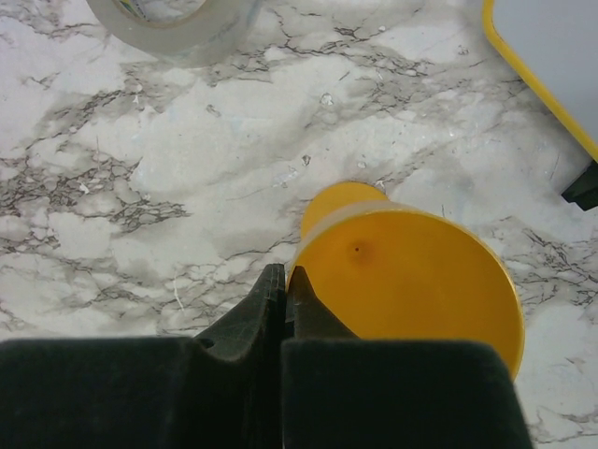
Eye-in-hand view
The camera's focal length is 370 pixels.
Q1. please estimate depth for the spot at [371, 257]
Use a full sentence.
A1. The distance between the lens and the spot at [371, 257] is 0.185 m.

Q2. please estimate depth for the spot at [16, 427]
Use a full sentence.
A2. The distance between the lens and the spot at [16, 427] is 0.029 m.

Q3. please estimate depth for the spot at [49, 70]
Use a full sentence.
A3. The distance between the lens and the spot at [49, 70] is 0.283 m.

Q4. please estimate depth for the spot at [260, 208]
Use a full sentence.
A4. The distance between the lens and the spot at [260, 208] is 0.288 m.

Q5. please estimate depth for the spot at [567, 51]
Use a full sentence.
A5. The distance between the lens and the spot at [567, 51] is 0.208 m.

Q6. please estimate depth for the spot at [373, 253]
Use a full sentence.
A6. The distance between the lens and the spot at [373, 253] is 0.184 m.

